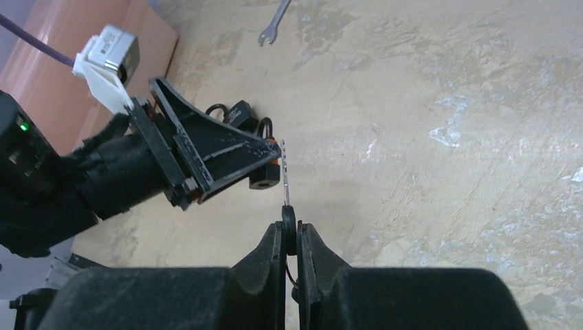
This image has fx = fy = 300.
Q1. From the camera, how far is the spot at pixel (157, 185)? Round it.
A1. 24 centimeters

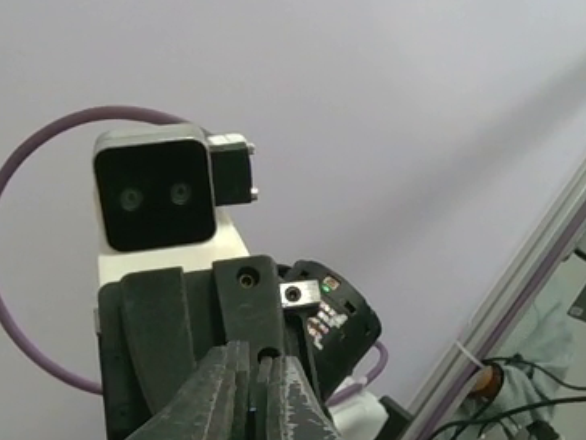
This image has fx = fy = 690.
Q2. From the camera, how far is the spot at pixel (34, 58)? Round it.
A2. 63 centimeters

